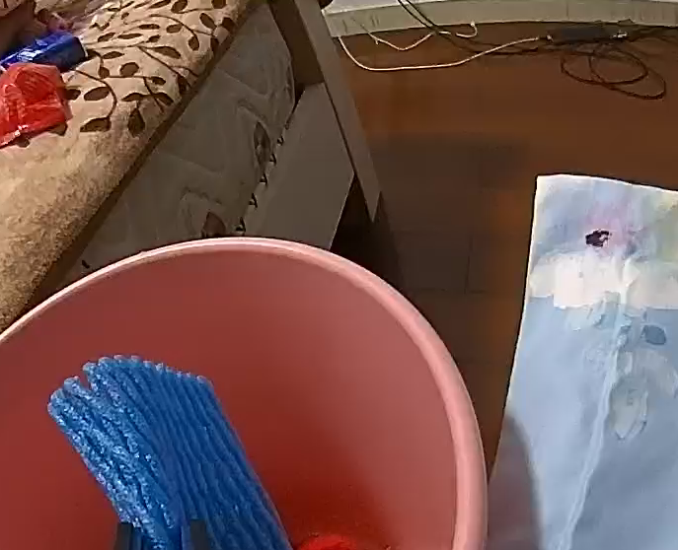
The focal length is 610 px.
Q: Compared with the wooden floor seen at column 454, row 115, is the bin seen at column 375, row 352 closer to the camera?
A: yes
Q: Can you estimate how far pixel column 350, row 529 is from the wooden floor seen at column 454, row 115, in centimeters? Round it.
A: 110 cm
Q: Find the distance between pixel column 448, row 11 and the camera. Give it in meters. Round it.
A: 1.49 m
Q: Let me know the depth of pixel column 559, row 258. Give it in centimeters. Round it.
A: 23 cm
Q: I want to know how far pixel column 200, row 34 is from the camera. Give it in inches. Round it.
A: 22 in
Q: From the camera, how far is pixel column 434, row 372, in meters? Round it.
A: 0.16 m
